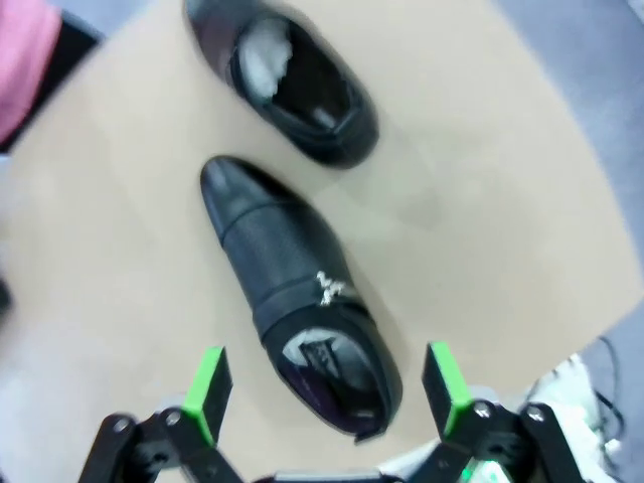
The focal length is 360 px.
Let me know the depth of the point at <624, 171>.
Looks like 1.045 meters.
Does the gap between the lens and the point at <138, 308> exceed 0.6 meters? (yes/no)
No
How far away from the viewer does the point at <352, 85> sit?
Roughly 0.231 meters.
Need depth of the point at <411, 130> from the camera.
Maybe 0.310 meters.
If I'm looking through this camera, how far away is the point at <540, 51>?
I'd estimate 1.048 meters.
Can you tell how far the point at <232, 425> is from the camera?
Roughly 0.363 meters.
